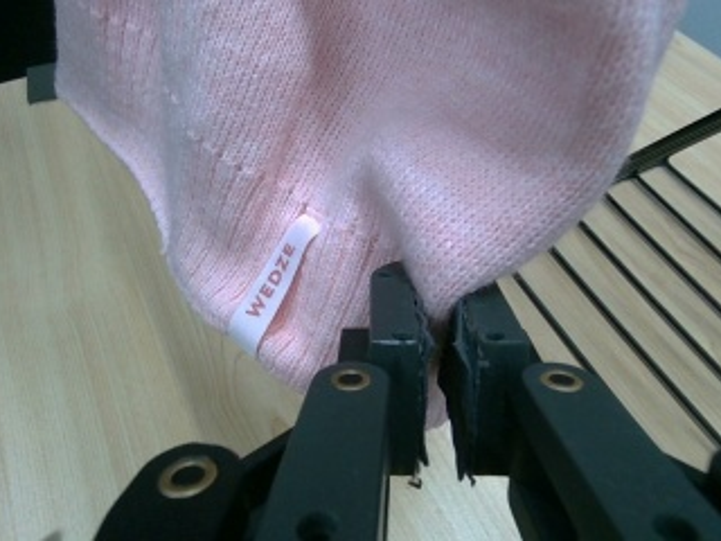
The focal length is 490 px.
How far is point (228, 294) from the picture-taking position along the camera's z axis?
0.480 feet

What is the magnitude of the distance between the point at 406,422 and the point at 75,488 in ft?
0.723

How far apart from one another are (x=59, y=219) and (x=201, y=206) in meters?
0.232

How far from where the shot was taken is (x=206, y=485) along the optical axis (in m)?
0.056

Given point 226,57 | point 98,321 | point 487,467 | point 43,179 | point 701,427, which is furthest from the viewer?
point 43,179

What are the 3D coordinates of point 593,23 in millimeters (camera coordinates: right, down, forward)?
(34, -36, 70)

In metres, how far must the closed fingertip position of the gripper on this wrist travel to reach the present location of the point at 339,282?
0.022

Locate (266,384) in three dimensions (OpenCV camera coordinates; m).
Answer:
(-0.048, 0.059, 0.258)

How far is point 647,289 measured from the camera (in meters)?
0.284

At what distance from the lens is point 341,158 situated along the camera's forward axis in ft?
0.381

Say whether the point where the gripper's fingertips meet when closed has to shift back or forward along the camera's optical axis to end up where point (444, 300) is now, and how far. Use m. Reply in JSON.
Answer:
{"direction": "back", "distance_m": 0.020}

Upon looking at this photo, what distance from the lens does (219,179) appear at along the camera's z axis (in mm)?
130

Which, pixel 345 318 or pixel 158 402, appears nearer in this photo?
pixel 345 318

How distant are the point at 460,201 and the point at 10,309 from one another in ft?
0.958

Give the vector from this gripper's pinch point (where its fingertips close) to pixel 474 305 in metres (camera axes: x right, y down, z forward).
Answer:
(0.005, 0.000, -0.025)

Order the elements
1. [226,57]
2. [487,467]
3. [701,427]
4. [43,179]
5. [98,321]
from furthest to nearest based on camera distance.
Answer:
[43,179], [98,321], [701,427], [226,57], [487,467]

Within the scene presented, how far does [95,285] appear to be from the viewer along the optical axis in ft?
0.962

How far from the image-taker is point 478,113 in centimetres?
8.8

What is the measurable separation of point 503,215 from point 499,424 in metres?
0.035

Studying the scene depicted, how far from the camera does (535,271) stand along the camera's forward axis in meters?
0.294

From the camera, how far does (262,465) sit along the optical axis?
6.5 centimetres

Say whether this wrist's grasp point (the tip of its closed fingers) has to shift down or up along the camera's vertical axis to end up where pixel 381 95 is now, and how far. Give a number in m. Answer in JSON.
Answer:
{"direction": "up", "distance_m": 0.043}

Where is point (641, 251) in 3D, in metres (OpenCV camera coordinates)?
(0.178, -0.012, 0.300)

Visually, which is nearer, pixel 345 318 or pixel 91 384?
pixel 345 318

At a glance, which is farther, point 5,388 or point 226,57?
point 5,388

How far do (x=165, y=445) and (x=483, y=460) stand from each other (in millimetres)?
207

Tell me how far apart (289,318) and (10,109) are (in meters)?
0.363
